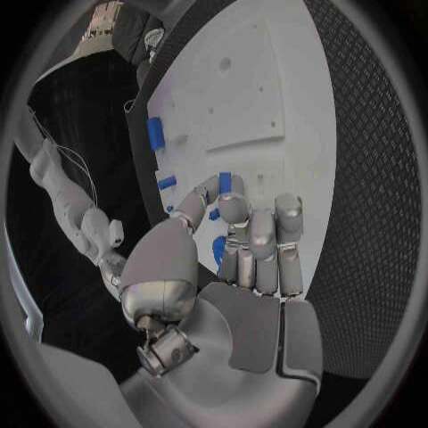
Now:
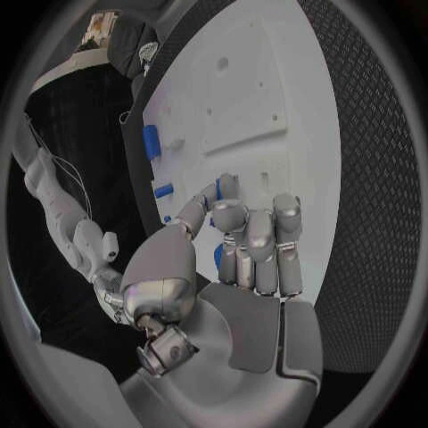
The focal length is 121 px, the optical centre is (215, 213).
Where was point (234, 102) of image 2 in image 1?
[236, 104]
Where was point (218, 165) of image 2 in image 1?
[218, 163]
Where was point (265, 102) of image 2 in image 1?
[265, 106]
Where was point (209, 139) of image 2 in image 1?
[210, 137]
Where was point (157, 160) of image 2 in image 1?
[161, 152]
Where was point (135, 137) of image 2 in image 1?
[139, 127]
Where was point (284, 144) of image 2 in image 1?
[282, 148]
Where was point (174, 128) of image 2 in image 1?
[177, 124]
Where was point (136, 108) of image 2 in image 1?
[141, 98]
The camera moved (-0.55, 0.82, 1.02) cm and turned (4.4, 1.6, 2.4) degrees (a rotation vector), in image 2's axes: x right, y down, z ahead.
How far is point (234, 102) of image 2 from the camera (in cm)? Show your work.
In image 1: (236, 104)
Lens distortion: too large to triangulate
Depth: about 11.1 cm
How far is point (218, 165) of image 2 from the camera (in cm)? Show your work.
In image 1: (218, 163)
Lens distortion: too large to triangulate
Depth: about 15.9 cm
